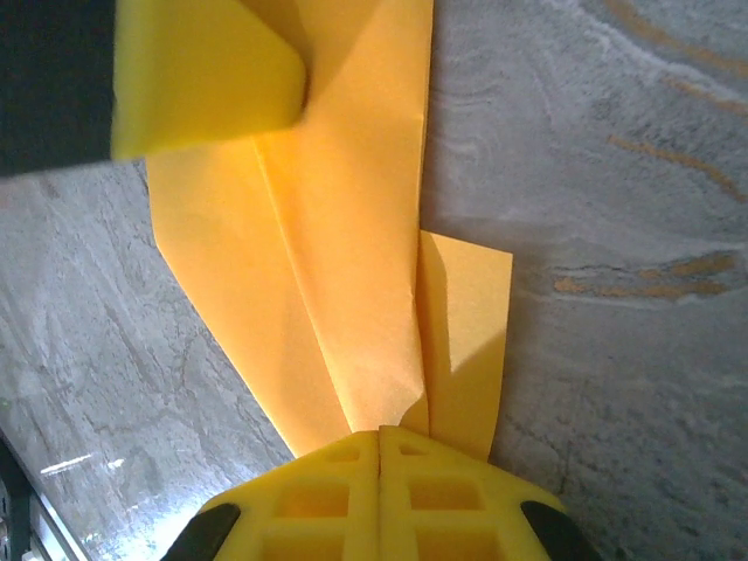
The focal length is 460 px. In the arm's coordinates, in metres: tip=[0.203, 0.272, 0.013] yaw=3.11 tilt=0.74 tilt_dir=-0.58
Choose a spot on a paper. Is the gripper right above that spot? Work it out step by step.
Paper: pixel (286, 230)
Spot straight below the gripper: (389, 448)
Error right in the picture ~ -0.028 m
Error up in the picture ~ 0.046 m
Picture right, in the arm's axes = (cos(yaw), sin(yaw)) = (cos(3.11), sin(3.11)) = (-1.000, 0.032)
Picture up, in the arm's axes = (-sin(yaw), cos(yaw)) = (-0.032, -1.000)
Move = error right * picture right + error up * picture up = -0.028 * (-1.000, 0.032) + 0.046 * (-0.032, -1.000) = (0.027, -0.047) m
Target = tip + move = (0.203, 0.272) + (0.027, -0.047) = (0.230, 0.225) m
Length of the move = sqrt(0.027**2 + (-0.047)**2) = 0.054 m
Lined up (within 0.02 m)? 0.054 >= 0.02, so no
